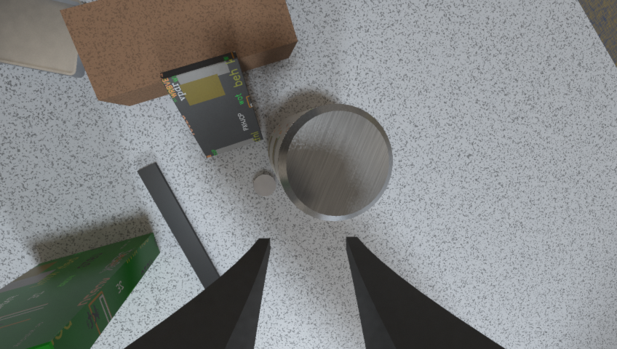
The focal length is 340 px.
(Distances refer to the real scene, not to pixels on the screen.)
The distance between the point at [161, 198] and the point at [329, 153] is 17.2 cm.
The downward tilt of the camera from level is 78°.
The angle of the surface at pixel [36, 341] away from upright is 0°.
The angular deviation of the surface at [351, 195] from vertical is 90°.
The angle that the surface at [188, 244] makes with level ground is 0°.
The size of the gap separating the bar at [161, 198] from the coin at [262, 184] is 6.3 cm.
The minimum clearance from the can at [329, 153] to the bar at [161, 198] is 8.5 cm.
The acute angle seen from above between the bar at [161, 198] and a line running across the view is 65°.
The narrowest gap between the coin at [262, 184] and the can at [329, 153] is 0.5 cm.
